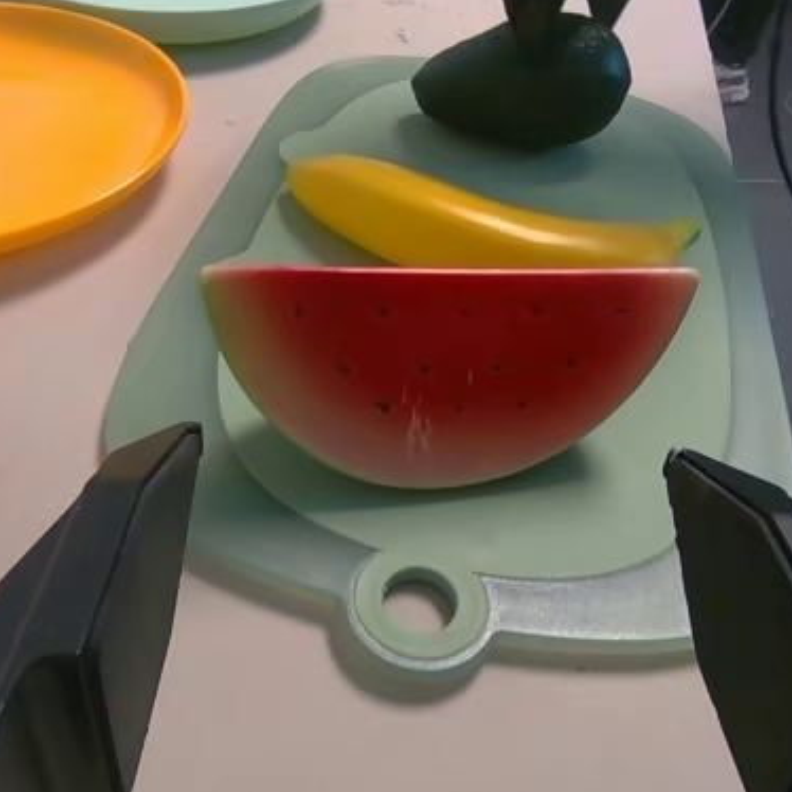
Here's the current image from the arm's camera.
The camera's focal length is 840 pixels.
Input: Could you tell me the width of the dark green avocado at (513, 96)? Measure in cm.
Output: Something like 5.1 cm.
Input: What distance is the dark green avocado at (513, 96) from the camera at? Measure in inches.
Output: Looks like 13.7 in.
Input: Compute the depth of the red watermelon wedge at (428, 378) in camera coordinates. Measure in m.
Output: About 0.206 m.
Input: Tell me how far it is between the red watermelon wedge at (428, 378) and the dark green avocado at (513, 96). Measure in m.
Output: approx 0.195 m
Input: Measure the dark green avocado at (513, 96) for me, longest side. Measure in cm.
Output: Looks like 8.9 cm.
